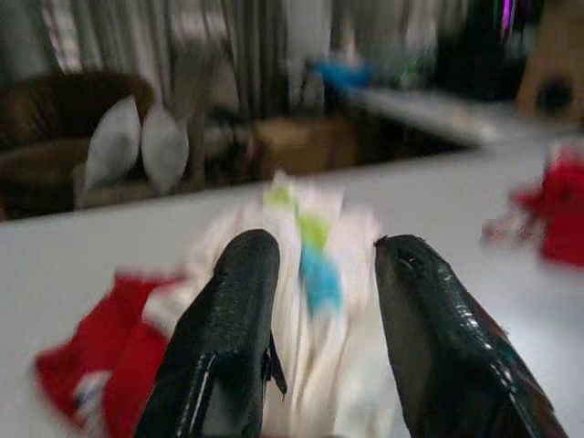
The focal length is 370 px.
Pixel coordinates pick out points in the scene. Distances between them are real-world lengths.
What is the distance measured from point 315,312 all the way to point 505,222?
46.5cm

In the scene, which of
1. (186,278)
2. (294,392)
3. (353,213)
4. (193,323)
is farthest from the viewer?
(353,213)

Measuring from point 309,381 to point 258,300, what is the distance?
18.3 cm

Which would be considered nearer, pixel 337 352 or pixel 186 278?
pixel 337 352

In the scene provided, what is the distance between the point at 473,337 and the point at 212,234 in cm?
33.5

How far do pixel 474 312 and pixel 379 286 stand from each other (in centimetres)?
3.4

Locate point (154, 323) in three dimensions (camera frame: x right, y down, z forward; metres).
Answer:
(-0.108, 0.081, 0.287)

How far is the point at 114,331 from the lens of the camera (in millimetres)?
305

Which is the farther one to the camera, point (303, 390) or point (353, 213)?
point (353, 213)

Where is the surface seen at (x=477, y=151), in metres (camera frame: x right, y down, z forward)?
(0.489, -0.179, 0.985)

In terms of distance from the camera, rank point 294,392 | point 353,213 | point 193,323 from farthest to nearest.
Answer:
1. point 353,213
2. point 294,392
3. point 193,323

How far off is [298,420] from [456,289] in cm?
18.1

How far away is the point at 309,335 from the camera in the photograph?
26.5cm

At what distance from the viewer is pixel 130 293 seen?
341 mm

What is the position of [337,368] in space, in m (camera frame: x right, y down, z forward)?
(0.028, 0.096, 0.240)

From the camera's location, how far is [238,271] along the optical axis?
2.94 inches

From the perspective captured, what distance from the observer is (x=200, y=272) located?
1.151 ft

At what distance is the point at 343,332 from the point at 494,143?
87.4 centimetres

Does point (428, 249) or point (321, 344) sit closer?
point (428, 249)

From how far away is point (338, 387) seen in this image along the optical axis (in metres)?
0.229

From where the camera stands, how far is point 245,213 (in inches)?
15.63

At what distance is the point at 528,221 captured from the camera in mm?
611

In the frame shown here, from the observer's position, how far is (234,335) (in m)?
0.061
